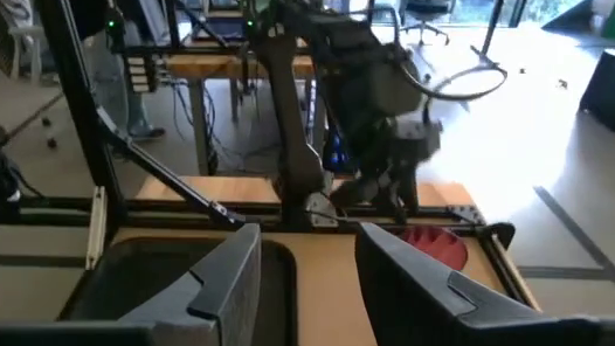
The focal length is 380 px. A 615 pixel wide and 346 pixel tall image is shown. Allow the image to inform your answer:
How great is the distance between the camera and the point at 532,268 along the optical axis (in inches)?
76.26

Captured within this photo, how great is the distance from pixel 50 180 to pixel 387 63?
9.304 feet

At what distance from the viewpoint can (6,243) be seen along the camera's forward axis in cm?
196.5

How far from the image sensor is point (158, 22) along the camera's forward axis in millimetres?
1940

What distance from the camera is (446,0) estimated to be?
15.731 ft

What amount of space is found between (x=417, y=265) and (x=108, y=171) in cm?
74.4

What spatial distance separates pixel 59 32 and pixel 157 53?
4.486 feet

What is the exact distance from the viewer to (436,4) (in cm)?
483.9

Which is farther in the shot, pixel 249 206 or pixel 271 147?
pixel 271 147

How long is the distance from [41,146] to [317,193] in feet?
10.101

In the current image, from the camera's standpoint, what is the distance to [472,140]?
3.025 m

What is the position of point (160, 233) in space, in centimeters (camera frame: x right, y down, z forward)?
(-30.5, 12.5, 76.4)

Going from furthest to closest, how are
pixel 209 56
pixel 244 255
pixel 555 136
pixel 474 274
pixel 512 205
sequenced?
pixel 555 136
pixel 512 205
pixel 209 56
pixel 474 274
pixel 244 255

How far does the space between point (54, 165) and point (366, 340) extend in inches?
114.45

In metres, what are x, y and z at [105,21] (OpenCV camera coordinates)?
(-0.988, -0.741, 1.796)

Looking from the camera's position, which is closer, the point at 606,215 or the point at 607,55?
the point at 606,215

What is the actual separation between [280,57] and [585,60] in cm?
520.9

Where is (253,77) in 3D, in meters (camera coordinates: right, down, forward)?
(-0.255, -0.440, 1.753)

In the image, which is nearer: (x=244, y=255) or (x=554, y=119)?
(x=244, y=255)

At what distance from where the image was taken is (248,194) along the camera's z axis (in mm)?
872

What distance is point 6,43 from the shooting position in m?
2.566

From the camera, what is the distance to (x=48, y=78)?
281.0cm

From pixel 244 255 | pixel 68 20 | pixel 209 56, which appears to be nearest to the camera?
pixel 244 255
